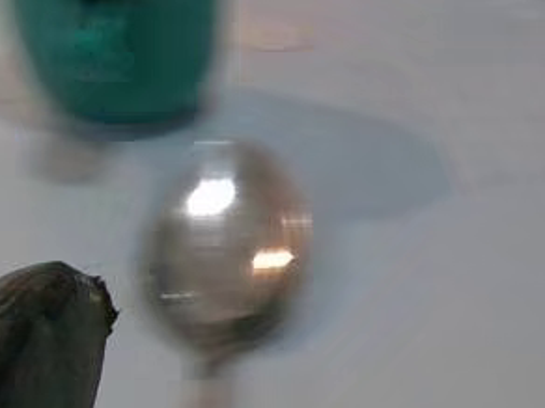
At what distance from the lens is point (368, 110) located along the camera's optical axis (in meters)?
0.299

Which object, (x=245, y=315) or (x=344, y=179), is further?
(x=344, y=179)

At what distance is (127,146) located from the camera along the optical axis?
252 mm

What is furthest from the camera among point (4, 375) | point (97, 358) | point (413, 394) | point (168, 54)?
point (168, 54)

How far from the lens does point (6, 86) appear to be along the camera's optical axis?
0.287 metres

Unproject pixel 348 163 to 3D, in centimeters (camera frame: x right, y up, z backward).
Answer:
(2.6, 1.4, -25.6)

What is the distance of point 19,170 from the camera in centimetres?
23.4

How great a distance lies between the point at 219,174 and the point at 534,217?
10.1 centimetres

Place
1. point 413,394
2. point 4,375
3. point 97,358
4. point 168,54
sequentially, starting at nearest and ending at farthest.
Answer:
point 4,375
point 97,358
point 413,394
point 168,54

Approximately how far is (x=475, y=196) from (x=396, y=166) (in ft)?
0.094

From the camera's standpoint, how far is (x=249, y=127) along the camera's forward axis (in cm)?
27.4

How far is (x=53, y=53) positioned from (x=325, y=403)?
0.444 ft

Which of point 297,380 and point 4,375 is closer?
point 4,375

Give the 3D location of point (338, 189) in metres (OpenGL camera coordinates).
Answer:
(0.021, 0.005, -0.238)

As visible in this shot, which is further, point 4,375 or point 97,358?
point 97,358

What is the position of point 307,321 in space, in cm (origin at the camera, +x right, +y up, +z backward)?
(0.8, -2.8, -17.7)

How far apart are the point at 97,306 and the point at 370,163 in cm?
17.1

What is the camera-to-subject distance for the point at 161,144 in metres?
0.255

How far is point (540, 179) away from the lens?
25.9 centimetres

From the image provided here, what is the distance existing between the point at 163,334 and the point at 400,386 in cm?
5.4

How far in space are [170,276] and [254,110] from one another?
0.116 meters

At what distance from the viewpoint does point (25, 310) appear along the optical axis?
80 millimetres

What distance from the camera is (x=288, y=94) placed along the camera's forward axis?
0.305m
